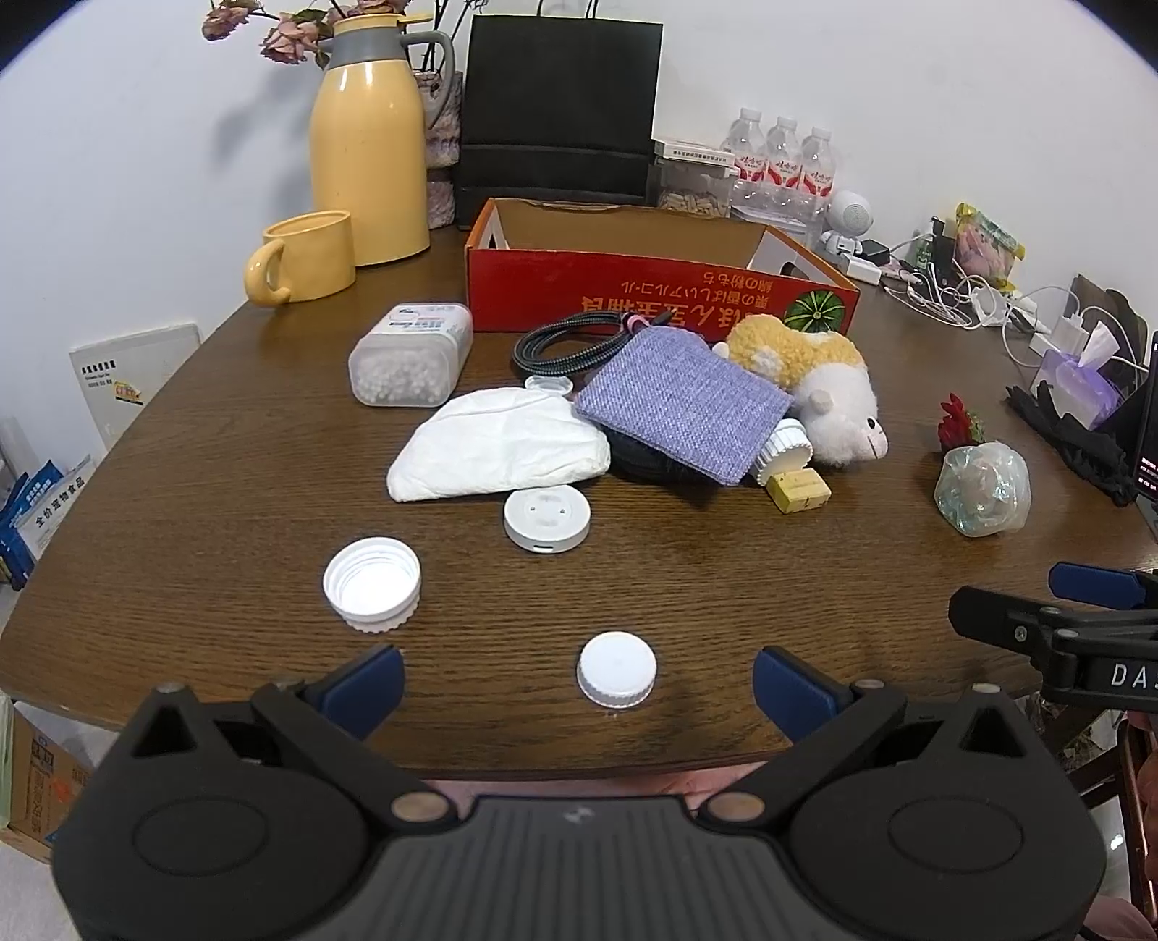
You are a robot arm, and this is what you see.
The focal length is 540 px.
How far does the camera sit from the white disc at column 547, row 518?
9.7in

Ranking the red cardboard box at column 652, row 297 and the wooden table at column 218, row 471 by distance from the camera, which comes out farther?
the red cardboard box

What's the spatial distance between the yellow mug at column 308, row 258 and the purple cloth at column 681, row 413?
15.9in

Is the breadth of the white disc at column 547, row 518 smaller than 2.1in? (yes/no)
yes

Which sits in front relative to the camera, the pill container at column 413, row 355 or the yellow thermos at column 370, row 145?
the pill container

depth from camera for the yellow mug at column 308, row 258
16.8in

